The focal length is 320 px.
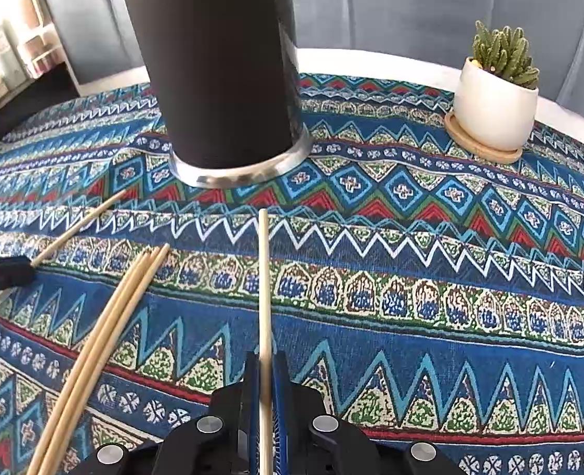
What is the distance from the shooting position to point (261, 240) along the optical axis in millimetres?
171

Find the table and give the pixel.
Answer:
(518, 331)

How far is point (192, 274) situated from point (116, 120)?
0.929 feet

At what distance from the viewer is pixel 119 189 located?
0.766ft

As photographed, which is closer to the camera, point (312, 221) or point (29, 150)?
point (312, 221)

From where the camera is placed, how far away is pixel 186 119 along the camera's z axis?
0.195 metres

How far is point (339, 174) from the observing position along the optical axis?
0.222 metres

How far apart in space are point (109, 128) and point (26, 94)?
0.375m

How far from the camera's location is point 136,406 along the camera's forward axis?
122 mm

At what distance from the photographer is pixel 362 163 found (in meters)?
0.234

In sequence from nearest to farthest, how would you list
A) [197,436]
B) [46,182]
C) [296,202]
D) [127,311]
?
[197,436] → [127,311] → [296,202] → [46,182]

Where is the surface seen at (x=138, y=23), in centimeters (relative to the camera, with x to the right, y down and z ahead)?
(-8.6, -13.5, 14.7)

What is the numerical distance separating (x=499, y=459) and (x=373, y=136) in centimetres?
24.6

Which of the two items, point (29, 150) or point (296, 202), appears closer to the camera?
point (296, 202)

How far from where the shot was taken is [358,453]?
0.060 m

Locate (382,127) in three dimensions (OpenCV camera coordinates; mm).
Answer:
(81, -99, 268)

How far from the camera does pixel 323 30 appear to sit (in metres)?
0.402

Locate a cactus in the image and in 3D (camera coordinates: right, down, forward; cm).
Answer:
(495,98), at (16.6, -11.8, 20.3)

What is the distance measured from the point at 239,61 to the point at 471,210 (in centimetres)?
17.4
